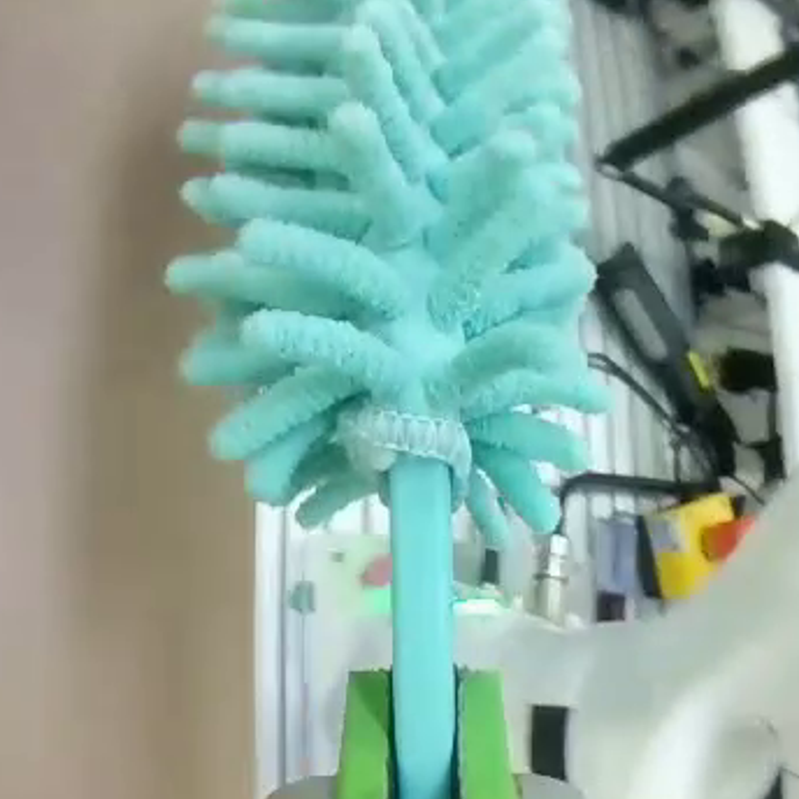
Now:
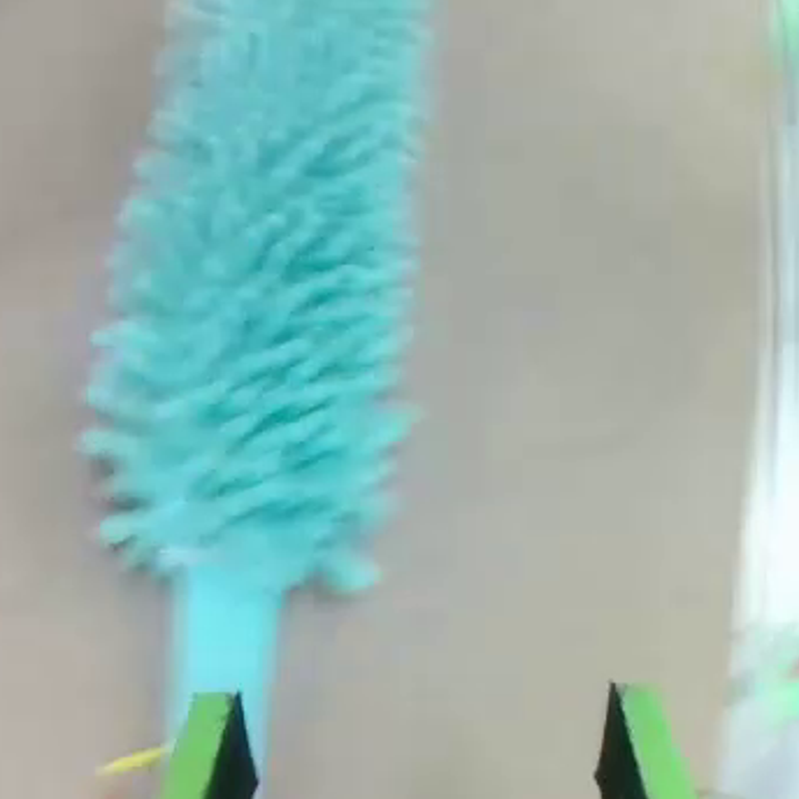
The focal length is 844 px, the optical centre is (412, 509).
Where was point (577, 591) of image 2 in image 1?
[77, 527]
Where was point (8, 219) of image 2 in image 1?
out of view
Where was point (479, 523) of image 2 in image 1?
out of view
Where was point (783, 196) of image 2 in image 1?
hidden
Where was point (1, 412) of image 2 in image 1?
out of view
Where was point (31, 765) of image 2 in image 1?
out of view
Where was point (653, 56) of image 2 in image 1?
out of view
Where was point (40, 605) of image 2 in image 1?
out of view
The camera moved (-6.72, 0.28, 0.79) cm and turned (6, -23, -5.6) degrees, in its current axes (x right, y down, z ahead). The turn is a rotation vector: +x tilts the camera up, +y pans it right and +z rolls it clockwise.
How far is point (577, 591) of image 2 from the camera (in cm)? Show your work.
Match in image 1: (77, 527)
Lens distortion: too large to triangulate
Estimated depth ≈ 33.7 cm
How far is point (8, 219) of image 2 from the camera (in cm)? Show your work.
Match in image 1: out of view, so can't triangulate
Estimated depth ≈ 30.9 cm
